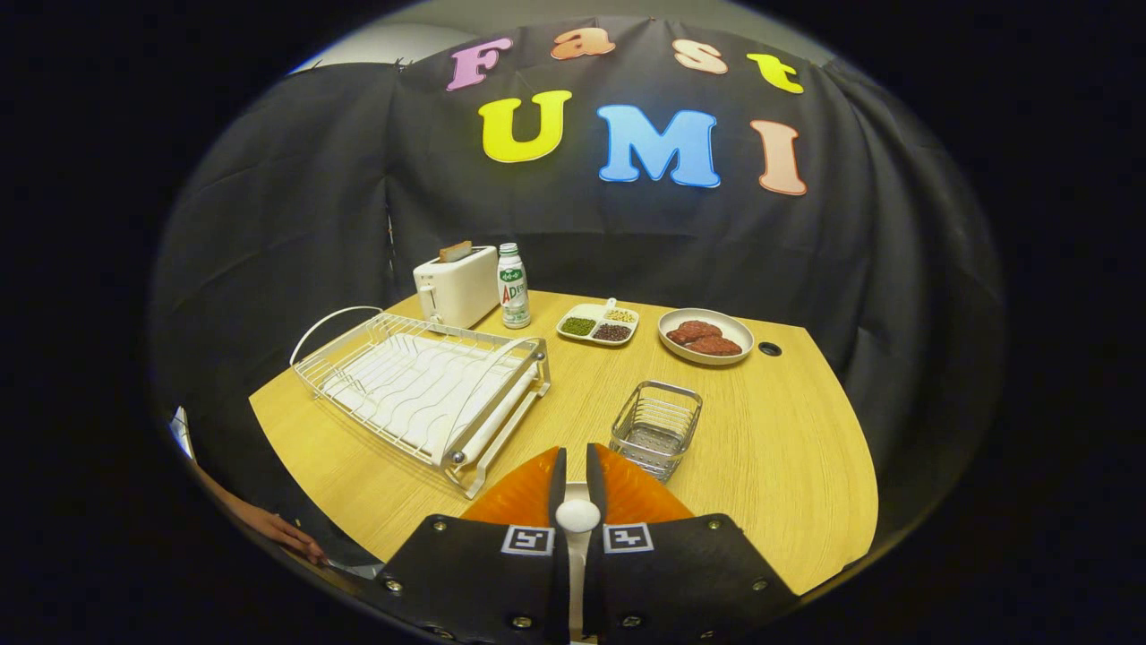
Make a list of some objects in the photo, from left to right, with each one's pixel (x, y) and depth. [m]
white dish rack: [449, 399], 0.391 m
white toaster: [458, 293], 0.542 m
white green bottle: [513, 296], 0.571 m
white divided plate: [597, 313], 0.645 m
metal wire basket: [656, 425], 0.359 m
brown meat patty: [688, 331], 0.555 m
brown meat patty: [714, 345], 0.510 m
white bowl: [732, 330], 0.569 m

